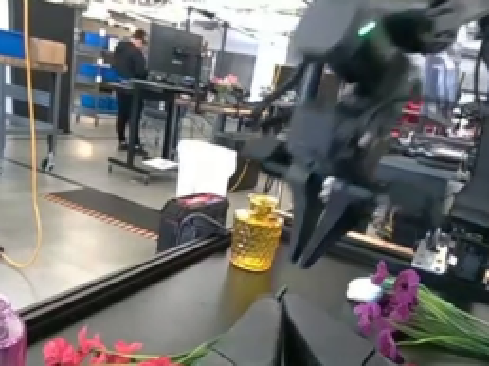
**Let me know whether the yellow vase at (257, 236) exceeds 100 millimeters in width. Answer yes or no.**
no

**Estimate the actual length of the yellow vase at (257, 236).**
~111 millimeters

